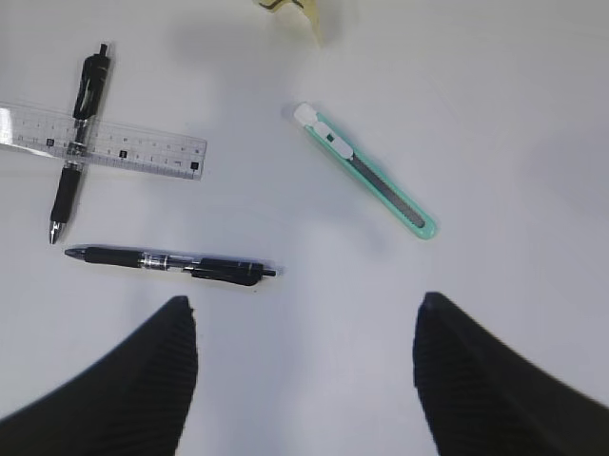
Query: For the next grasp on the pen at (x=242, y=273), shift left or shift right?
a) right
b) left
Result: b
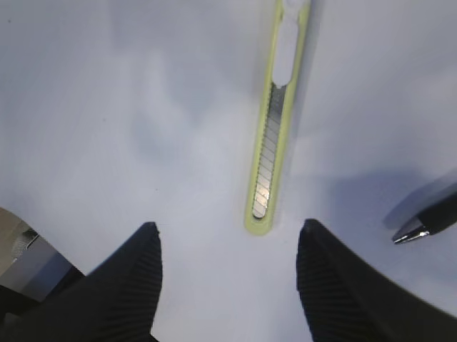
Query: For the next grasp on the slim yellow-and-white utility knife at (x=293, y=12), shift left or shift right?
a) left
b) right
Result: b
